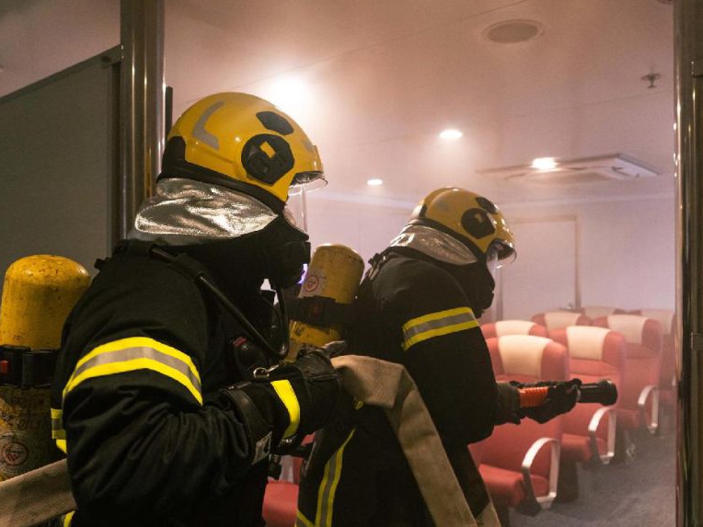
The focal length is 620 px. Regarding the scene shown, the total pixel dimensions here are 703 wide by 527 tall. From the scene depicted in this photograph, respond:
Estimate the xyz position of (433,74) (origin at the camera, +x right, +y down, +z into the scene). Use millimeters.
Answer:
(360, -831, 2752)

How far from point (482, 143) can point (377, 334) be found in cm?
285

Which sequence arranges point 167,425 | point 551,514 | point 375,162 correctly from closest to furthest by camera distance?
point 167,425 → point 551,514 → point 375,162

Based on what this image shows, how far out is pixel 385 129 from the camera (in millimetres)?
3856

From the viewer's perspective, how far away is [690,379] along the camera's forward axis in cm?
152

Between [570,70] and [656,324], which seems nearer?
[570,70]

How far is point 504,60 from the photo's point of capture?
102 inches

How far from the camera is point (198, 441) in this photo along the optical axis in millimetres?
868

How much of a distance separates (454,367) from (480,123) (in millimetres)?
2397

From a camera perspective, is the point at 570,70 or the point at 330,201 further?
the point at 330,201

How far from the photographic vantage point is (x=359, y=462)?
5.67ft

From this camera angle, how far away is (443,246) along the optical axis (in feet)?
6.39

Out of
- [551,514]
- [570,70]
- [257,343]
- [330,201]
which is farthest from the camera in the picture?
[330,201]

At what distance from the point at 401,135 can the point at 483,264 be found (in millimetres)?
2158

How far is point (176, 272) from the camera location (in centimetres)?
102

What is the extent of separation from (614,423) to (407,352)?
3158mm

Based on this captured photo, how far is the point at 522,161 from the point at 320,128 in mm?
1951

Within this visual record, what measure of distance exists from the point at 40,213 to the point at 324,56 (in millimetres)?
1228

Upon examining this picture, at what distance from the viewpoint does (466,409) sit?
5.59 feet

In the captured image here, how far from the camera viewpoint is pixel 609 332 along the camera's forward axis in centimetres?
506

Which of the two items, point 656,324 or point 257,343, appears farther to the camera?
point 656,324

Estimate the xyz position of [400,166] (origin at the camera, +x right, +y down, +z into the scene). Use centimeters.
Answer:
(41, -81, 526)

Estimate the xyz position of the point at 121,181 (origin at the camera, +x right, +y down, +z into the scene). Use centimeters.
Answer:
(-64, -23, 172)
